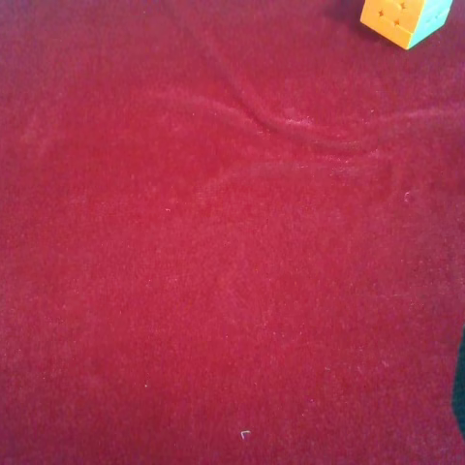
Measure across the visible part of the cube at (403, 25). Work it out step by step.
Physical size ≈ 7.1 cm
Endpoints: (365, 25), (442, 25)
Apparent size = 442 - 365 = 77 px
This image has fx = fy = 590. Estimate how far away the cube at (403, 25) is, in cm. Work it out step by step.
Depth = focal length · physical size / apparent size = 590 · 7.1 / 77 = 54.4 cm
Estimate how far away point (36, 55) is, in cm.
53.9
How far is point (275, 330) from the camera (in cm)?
39.1
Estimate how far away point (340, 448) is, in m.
0.351
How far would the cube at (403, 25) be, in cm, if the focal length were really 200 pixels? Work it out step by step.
Depth = focal length · physical size / apparent size = 200 · 7.1 / 77 = 18.4 cm
